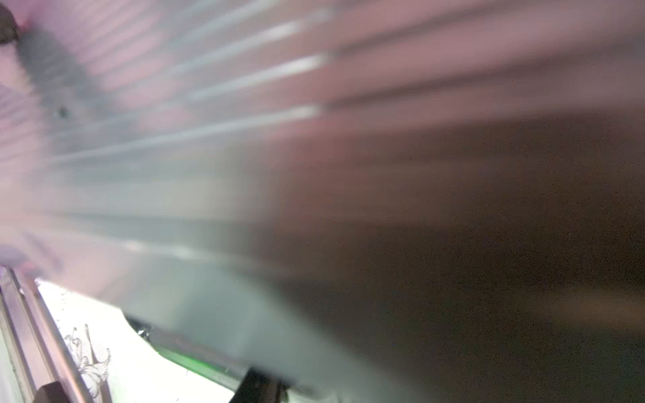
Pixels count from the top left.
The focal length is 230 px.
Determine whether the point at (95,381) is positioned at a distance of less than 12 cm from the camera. no
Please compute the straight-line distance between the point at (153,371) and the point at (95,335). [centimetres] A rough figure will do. 8
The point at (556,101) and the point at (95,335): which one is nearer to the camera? point at (556,101)
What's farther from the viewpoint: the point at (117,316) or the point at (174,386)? point at (117,316)
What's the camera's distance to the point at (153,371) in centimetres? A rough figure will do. 16
